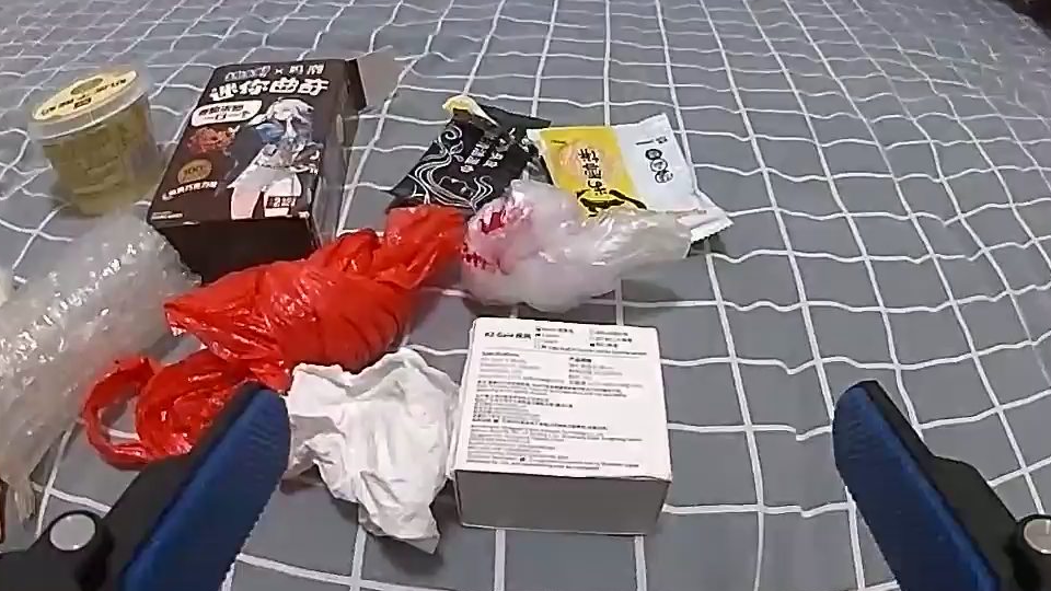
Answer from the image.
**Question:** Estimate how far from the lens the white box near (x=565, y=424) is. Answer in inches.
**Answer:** 8.6 in

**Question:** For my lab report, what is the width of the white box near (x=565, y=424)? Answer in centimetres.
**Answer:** 7.2 cm

